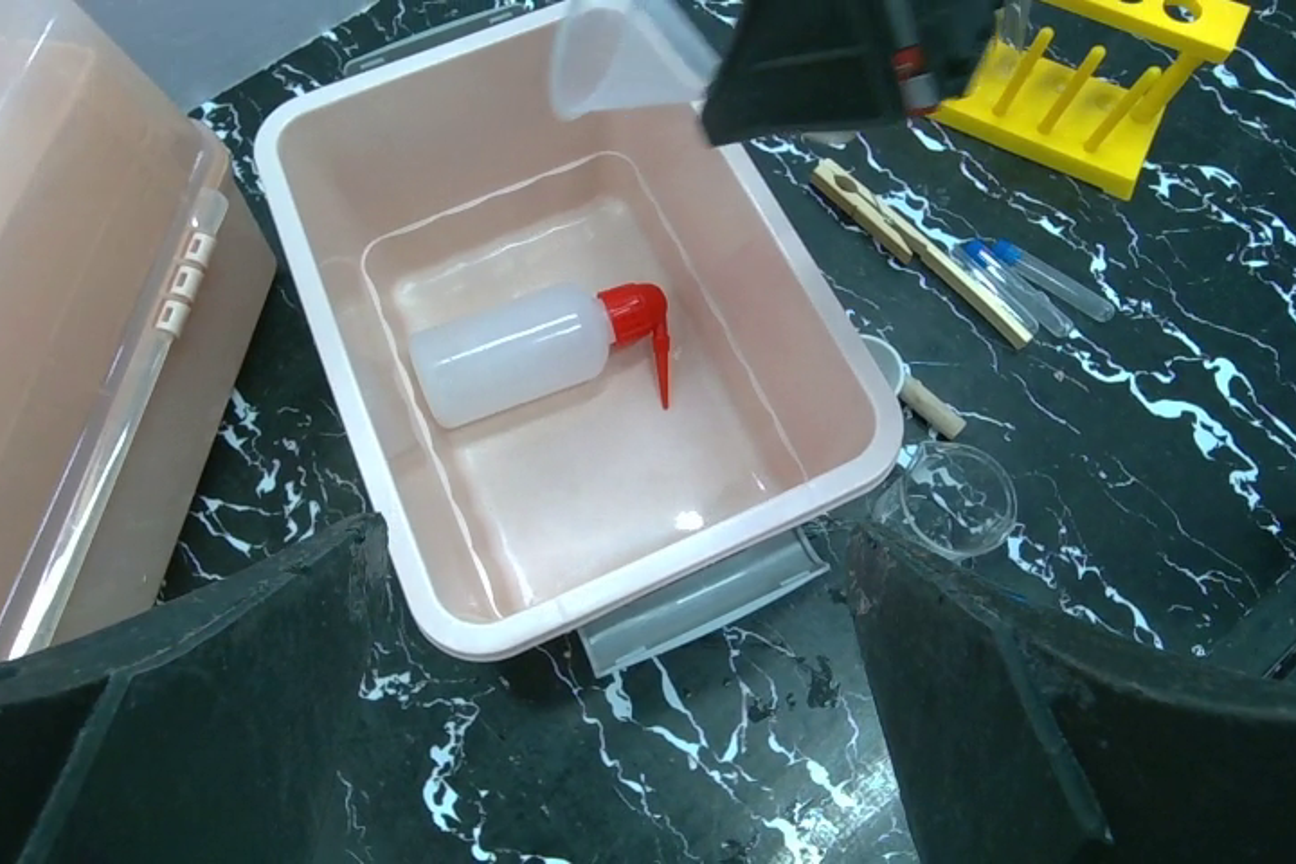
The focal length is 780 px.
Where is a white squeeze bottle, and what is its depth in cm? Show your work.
Location: (506, 351)
Opposite edges: (414, 366), (670, 341)
Span in the image = sqrt((670 - 414)^2 + (366 - 341)^2) = 257 px
Real span ≈ 14.9 cm
Depth = focal length * real span / span in the image = 780 * 14.9 / 257 = 45.2 cm
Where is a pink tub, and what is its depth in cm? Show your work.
Location: (330, 342)
Opposite edges: (335, 402), (792, 230)
Span in the image = sqrt((792 - 335)^2 + (402 - 230)^2) = 488 px
Real span ≈ 21.2 cm
Depth = focal length * real span / span in the image = 780 * 21.2 / 488 = 33.9 cm
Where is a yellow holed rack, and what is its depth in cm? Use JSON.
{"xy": [1100, 90], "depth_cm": 53.1}
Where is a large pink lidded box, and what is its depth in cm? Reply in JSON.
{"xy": [18, 306], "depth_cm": 31.6}
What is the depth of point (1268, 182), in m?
0.52
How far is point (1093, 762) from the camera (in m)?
0.07
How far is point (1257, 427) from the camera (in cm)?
46.5
